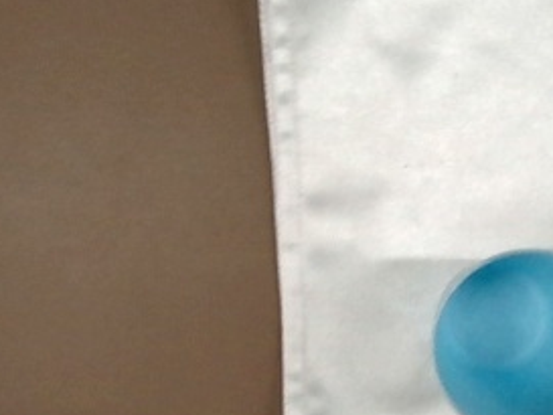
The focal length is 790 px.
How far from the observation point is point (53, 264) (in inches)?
15.72

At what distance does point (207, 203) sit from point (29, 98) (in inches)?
3.83

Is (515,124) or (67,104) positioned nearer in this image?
(515,124)

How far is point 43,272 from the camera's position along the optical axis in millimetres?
400

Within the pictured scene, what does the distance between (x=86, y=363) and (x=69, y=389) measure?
16mm

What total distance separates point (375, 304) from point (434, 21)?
0.14 metres

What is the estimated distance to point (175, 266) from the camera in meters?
0.39

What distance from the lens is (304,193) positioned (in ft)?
1.26

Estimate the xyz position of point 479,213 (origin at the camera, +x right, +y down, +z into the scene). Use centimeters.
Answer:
(9.7, 0.3, 37.3)

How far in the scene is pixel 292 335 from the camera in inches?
15.08

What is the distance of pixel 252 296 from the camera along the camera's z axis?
1.273 ft

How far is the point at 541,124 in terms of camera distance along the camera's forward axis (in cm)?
37.0

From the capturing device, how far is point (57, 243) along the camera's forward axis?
0.40 meters

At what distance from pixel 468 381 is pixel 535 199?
0.307 feet

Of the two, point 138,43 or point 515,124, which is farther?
point 138,43

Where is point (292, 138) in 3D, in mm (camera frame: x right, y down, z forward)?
(9, -32, 384)

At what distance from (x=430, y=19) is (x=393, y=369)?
6.54 inches

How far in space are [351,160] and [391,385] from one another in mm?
110

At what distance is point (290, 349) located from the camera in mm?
383

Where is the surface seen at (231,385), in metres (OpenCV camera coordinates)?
(-0.022, 0.089, 0.388)
